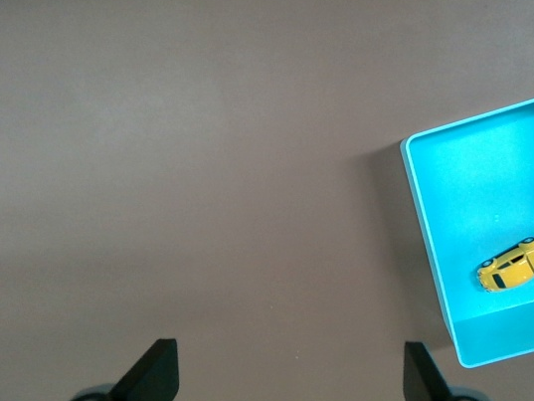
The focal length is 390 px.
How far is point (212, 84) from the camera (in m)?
0.540
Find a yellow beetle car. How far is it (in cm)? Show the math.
Position in the image: (513, 267)
Edges: (505, 250), (523, 282)
Size in pixels = √((523 - 505)² + (282 - 250)²) = 37 px
Real size ≈ 5.1 cm
Depth = focal length × real size / size in pixels = 390 × 5.1 / 37 = 53.8 cm
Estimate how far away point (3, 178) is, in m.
0.575
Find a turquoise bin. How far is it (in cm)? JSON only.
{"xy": [500, 177], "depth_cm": 56.0}
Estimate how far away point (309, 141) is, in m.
0.554
